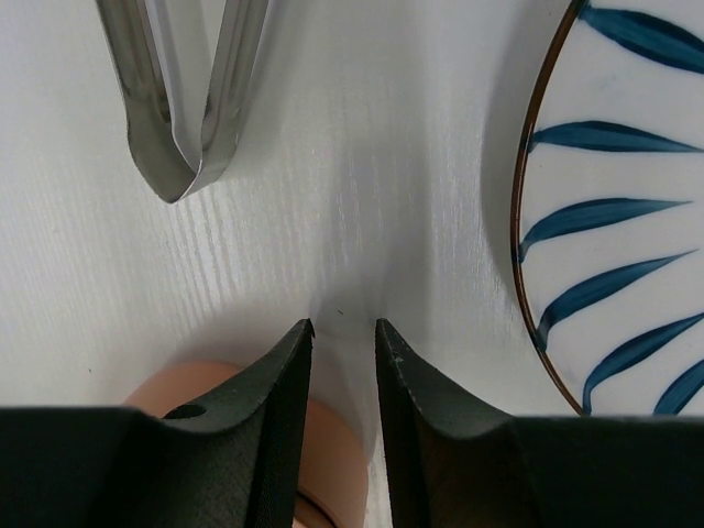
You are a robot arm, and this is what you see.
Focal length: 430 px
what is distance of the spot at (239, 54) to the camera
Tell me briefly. About 11.6 centimeters from the camera.
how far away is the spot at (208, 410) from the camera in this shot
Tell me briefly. Close to 7.3 centimeters.
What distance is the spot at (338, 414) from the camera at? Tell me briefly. Around 16.8 centimeters.
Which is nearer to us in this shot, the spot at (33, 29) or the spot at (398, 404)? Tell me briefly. Closer: the spot at (398, 404)
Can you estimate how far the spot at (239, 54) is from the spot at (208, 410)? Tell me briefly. Roughly 9.3 centimeters.
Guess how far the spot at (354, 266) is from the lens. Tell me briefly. About 14.4 centimeters from the camera.
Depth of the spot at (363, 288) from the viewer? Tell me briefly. Close to 14.6 centimeters.
